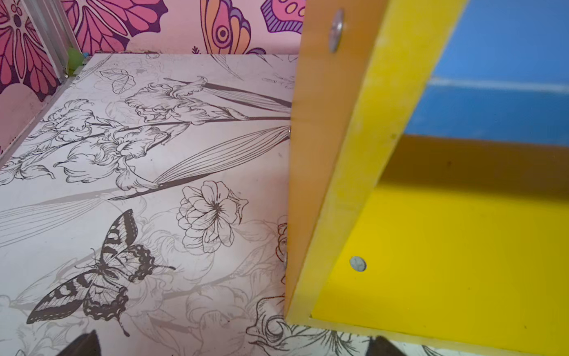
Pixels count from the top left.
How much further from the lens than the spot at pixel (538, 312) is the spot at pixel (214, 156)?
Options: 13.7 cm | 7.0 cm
7.0 cm
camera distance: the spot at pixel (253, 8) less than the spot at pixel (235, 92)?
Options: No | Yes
No
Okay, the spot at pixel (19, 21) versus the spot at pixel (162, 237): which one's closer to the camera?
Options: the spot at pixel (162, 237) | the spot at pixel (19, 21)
the spot at pixel (162, 237)
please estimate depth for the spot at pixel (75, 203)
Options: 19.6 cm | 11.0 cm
19.6 cm
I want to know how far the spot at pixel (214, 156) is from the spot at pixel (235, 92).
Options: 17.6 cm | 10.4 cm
10.4 cm
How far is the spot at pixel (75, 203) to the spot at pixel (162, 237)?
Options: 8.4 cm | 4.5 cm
8.4 cm
